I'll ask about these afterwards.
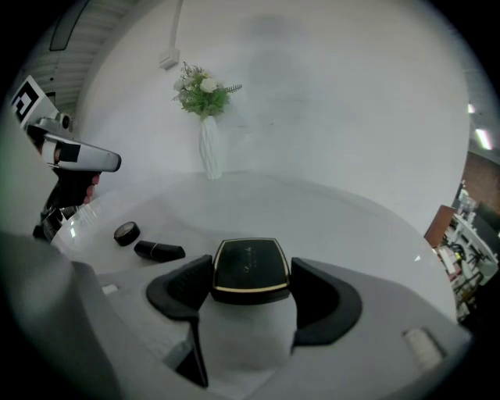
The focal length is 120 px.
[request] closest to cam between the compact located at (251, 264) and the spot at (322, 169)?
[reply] the compact located at (251, 264)
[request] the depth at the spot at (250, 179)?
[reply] 39.4 centimetres
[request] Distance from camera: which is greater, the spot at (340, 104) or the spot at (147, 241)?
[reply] the spot at (340, 104)
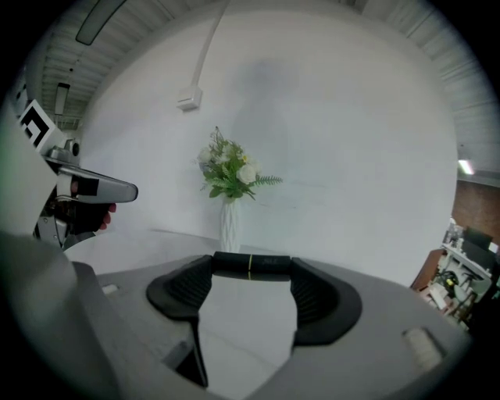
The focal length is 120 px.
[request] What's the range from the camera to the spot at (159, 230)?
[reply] 52.2 centimetres
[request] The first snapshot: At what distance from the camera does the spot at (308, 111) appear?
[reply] 31.7 centimetres
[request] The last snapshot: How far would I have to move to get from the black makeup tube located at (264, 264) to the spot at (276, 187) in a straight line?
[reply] 32.3 centimetres
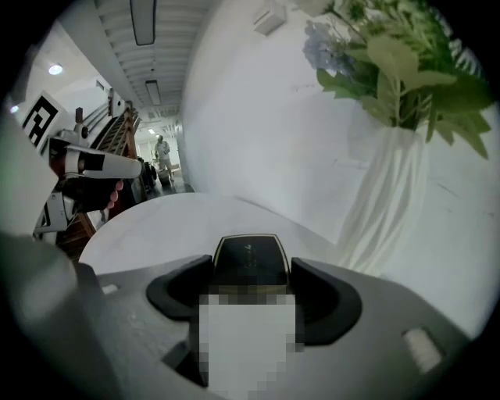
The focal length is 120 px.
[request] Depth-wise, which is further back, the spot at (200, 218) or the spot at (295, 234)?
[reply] the spot at (200, 218)
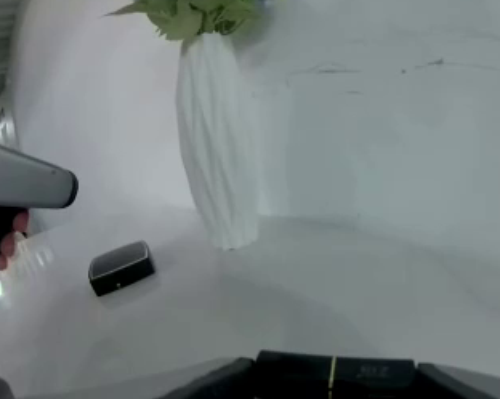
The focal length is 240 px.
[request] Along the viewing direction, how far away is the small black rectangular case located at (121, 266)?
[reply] 24.2 centimetres
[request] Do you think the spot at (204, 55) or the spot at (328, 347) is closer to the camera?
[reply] the spot at (328, 347)
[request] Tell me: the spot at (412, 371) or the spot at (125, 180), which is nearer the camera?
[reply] the spot at (412, 371)
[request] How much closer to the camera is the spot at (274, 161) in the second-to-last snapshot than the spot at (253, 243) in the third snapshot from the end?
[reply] 13.7 centimetres
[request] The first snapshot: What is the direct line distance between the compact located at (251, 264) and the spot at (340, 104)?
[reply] 51.7 centimetres
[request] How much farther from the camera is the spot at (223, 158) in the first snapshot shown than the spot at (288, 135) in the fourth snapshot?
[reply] 17.1 centimetres
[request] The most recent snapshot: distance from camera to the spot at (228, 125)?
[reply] 22.2 centimetres
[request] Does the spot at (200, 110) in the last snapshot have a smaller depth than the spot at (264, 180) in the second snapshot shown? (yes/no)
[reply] yes
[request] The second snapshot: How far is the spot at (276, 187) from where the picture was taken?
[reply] 39.2 centimetres
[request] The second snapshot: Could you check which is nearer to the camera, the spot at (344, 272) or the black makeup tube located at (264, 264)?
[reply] the black makeup tube located at (264, 264)
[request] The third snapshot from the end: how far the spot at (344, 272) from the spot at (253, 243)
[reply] 42.9 centimetres
